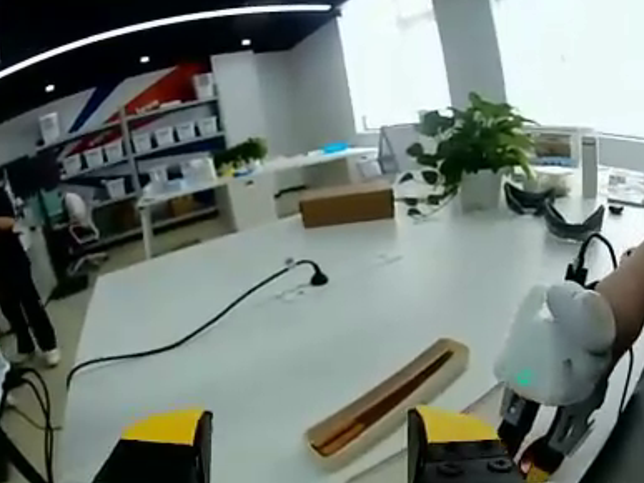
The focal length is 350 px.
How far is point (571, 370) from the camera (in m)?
0.161
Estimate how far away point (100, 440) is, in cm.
35.8
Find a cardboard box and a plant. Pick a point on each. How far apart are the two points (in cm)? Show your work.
Cardboard box: at (361, 200), depth: about 110.2 cm
Plant: at (480, 137), depth: about 100.4 cm
Offset across the image: about 42.9 cm
Depth offset = 110.2 - 100.4 = 9.8 cm
Distance = sqrt(offset across the image^2 + depth offset^2) = sqrt(42.9^2 + 9.8^2) = 44.0 cm
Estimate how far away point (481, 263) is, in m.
0.700
